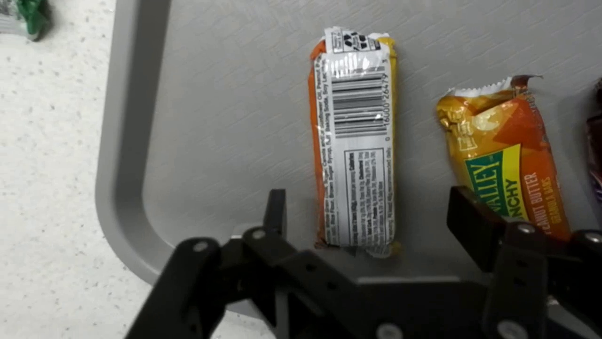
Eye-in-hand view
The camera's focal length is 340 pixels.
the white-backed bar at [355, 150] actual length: 4.2 inches
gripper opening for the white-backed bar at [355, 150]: 1.5 inches
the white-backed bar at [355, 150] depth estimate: 6.5 inches
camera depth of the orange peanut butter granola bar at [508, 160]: 6.4 inches
